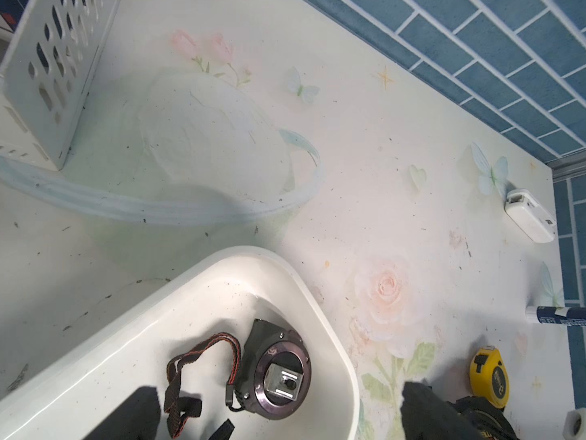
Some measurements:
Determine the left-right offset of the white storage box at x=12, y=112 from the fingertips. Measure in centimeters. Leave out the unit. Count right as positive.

-14.0

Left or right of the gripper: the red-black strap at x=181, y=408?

left

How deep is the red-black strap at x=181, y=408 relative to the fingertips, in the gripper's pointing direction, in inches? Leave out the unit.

2.5

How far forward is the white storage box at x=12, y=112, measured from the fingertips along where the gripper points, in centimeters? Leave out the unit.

9.2

